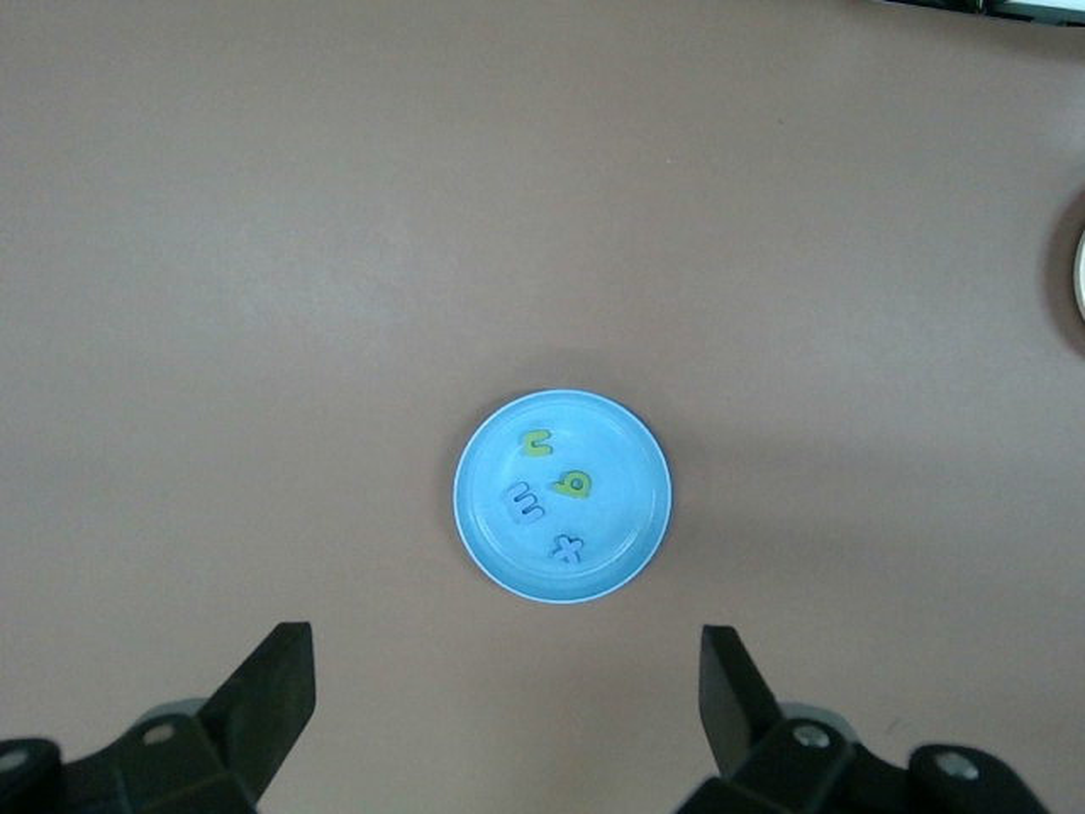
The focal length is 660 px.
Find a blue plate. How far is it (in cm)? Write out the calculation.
Position in the image: (623, 467)
Edge pixels: (453, 496), (672, 496)
Size in pixels = 672 - 453 = 219 px
Actual size ≈ 20.2 cm
Depth = focal length × actual size / size in pixels = 660 × 20.2 / 219 = 60.9 cm
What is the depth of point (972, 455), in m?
0.641
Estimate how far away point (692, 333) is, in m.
0.621
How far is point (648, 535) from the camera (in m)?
0.619
